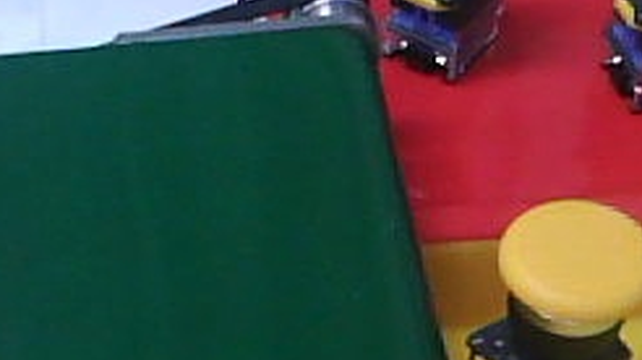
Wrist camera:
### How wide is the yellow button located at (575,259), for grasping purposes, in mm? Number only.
35

